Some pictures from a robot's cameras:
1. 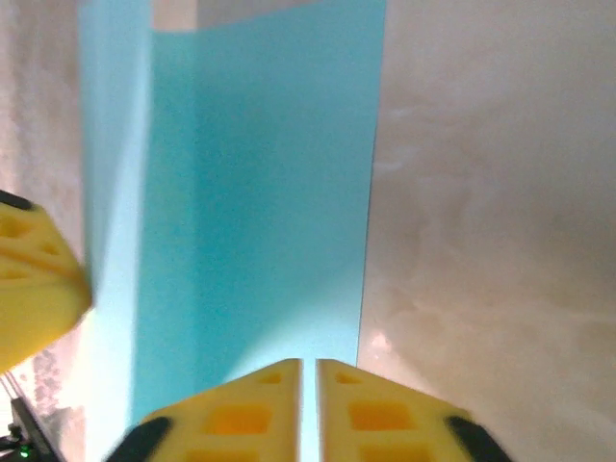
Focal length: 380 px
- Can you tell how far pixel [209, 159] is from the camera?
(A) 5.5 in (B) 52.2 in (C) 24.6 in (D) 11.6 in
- (A) 5.5 in
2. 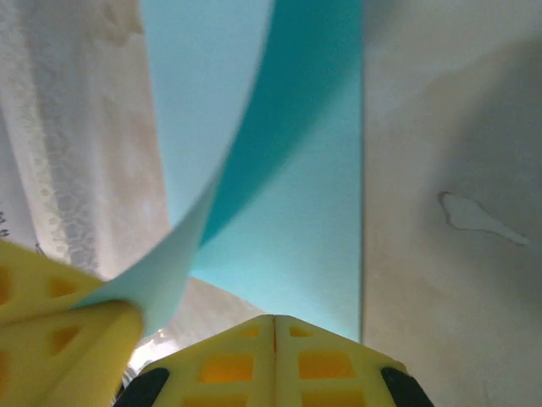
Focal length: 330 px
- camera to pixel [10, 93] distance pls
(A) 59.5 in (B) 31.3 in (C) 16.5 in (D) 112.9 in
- (C) 16.5 in
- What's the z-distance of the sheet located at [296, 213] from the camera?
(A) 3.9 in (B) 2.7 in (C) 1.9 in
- (A) 3.9 in
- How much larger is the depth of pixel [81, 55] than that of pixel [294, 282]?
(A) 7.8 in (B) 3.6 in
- (B) 3.6 in
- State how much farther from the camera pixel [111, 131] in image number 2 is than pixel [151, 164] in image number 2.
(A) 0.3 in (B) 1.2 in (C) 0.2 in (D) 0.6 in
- (B) 1.2 in
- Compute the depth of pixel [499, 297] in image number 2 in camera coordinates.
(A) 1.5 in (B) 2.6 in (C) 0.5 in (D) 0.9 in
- (B) 2.6 in
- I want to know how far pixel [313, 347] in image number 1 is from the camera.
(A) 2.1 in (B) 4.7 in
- (B) 4.7 in
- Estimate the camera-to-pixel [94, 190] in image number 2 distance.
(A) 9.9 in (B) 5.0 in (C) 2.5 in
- (A) 9.9 in
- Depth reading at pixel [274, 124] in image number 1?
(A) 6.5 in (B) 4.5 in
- (B) 4.5 in
